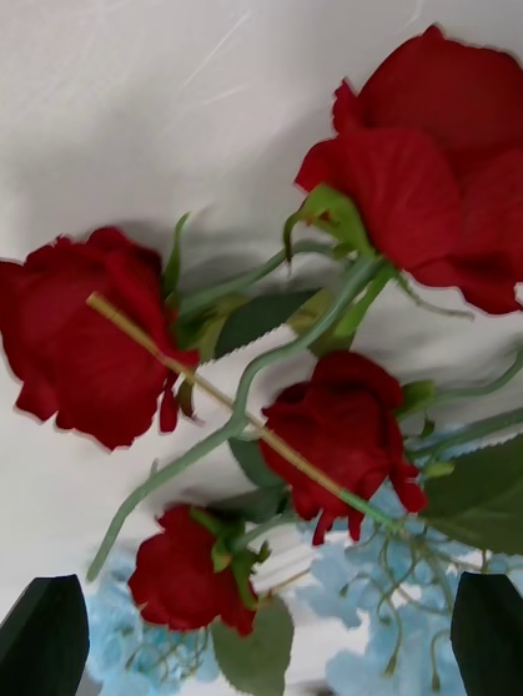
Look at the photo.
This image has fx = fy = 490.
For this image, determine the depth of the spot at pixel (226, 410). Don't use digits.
Twenty-eight centimetres.
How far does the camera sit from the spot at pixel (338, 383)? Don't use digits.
Twenty-four centimetres.
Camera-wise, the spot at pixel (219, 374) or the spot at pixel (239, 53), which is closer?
The spot at pixel (239, 53).
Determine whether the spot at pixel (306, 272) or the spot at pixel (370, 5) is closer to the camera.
The spot at pixel (370, 5).
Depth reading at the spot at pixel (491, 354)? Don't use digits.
Twenty-five centimetres.
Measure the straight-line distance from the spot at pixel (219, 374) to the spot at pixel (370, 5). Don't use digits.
Seventeen centimetres.
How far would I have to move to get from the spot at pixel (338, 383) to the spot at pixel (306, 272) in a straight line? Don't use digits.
Six centimetres.
